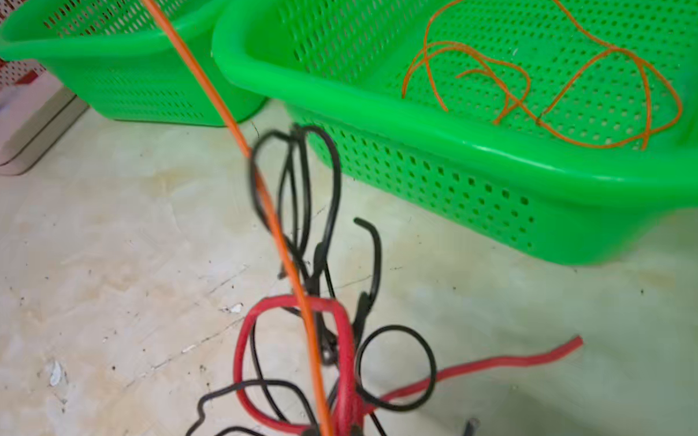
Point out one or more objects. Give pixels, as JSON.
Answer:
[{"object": "orange strand", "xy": [189, 62]}, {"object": "red wire", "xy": [492, 364]}]

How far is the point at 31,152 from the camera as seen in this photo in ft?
1.224

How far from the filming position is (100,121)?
0.399 metres

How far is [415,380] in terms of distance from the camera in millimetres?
180

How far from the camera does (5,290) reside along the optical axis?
10.95 inches

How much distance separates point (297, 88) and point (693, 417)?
0.648ft

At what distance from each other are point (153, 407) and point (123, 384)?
0.027 meters

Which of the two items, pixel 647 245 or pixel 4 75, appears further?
pixel 4 75

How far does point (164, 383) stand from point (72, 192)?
223 mm

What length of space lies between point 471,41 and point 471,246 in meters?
0.184

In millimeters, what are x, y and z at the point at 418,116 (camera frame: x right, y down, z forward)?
(24, -32, 138)

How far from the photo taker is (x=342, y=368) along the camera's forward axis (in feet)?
0.280

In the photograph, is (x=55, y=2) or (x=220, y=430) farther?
(x=55, y=2)

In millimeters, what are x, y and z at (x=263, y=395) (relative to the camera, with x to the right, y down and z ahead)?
(-44, 84, 190)

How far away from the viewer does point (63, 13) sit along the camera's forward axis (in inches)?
15.03

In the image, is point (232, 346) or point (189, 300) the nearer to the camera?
point (232, 346)

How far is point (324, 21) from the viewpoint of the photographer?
0.283m

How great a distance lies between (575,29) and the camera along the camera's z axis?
303mm
